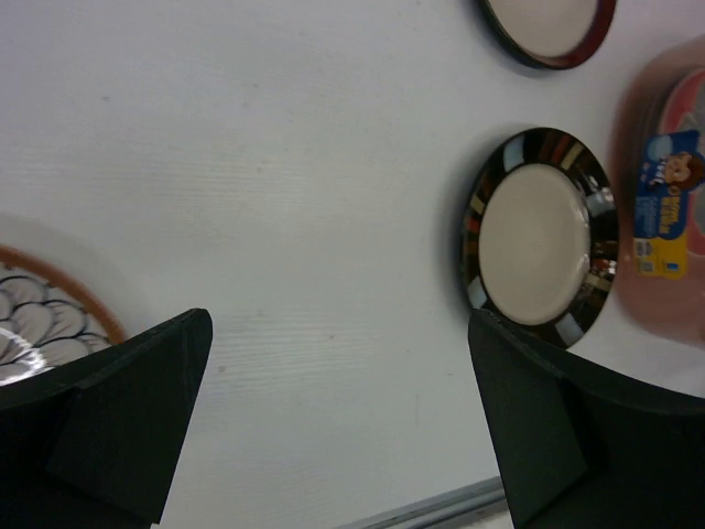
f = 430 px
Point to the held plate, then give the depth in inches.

I don't see the held plate anywhere in the frame.

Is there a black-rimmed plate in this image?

yes

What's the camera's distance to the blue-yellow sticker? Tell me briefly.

Roughly 16.1 in from the viewpoint.

